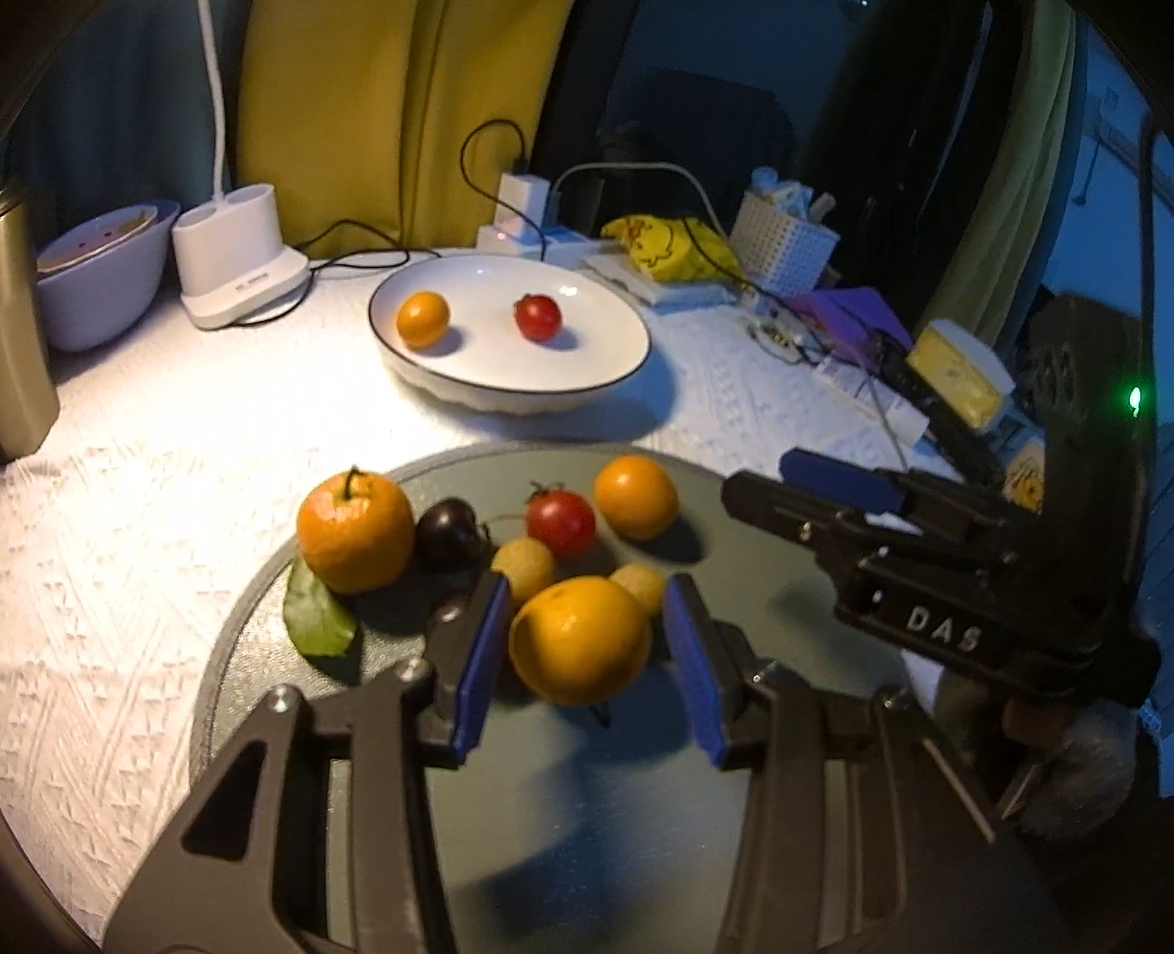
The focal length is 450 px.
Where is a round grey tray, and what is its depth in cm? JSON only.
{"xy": [250, 660], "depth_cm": 11.5}
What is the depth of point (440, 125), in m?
0.279
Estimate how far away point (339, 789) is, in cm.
9.8
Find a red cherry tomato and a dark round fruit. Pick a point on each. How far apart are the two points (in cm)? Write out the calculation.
Red cherry tomato: at (558, 520), depth ≈ 16.6 cm
Dark round fruit: at (447, 532), depth ≈ 15.2 cm
Gap in the image plane ≈ 3.9 cm
Depth gap = 16.6 - 15.2 = 1.4 cm
Straight-line distance = √(gap in the image plane² + depth gap²) = √(3.9² + 1.4²) = 4.1 cm
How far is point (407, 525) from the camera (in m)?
0.144
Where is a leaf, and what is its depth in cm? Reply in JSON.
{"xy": [319, 616], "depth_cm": 13.4}
